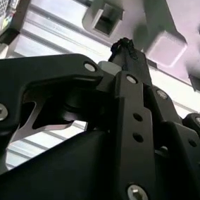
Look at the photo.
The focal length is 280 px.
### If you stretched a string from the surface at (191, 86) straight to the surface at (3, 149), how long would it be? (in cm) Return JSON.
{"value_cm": 34.1}

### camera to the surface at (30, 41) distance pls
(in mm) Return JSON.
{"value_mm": 397}

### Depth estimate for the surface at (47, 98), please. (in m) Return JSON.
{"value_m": 0.105}

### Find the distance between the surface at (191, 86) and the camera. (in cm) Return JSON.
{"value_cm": 38.2}

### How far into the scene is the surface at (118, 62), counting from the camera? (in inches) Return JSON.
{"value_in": 6.0}

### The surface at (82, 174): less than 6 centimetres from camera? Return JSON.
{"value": false}

